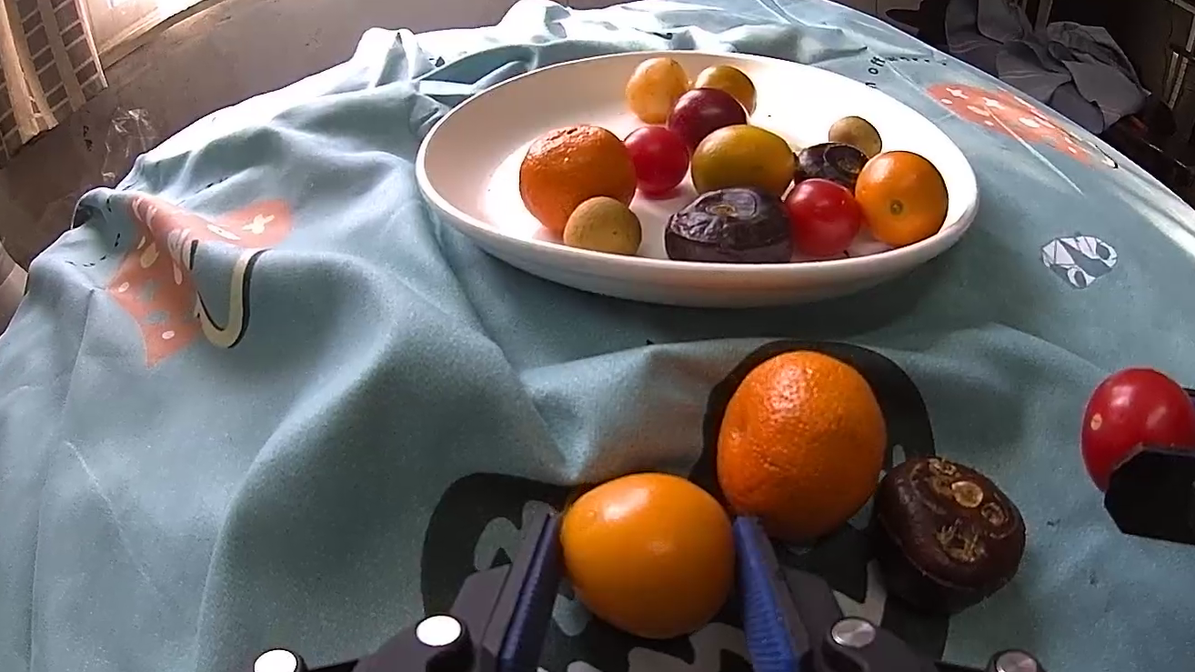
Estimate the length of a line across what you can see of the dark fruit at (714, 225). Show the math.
Physical size ≈ 4.1 cm
Endpoints: (667, 225), (789, 225)
Size in the image = 789 - 667 = 122 px
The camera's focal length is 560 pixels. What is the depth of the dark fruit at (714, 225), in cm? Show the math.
Depth = focal length · physical size / size in the image = 560 · 4.1 / 122 = 18.8 cm
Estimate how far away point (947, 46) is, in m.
0.861
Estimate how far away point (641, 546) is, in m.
0.107
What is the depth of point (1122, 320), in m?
0.184
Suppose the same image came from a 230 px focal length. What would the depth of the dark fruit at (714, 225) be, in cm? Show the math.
Depth = focal length · physical size / size in the image = 230 · 4.1 / 122 = 7.7 cm
